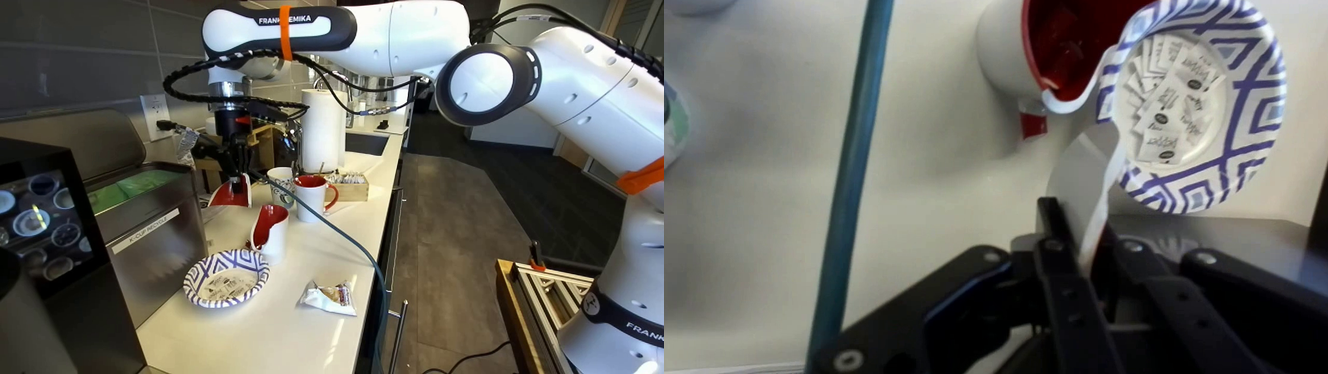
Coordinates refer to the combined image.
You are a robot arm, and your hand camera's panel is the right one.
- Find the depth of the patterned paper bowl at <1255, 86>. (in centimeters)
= 32.3
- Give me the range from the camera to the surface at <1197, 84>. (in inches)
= 12.9
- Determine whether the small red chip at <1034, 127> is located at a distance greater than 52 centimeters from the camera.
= No
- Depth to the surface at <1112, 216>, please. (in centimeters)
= 33.1
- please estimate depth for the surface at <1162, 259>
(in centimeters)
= 12.4
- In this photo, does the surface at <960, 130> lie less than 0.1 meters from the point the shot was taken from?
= No
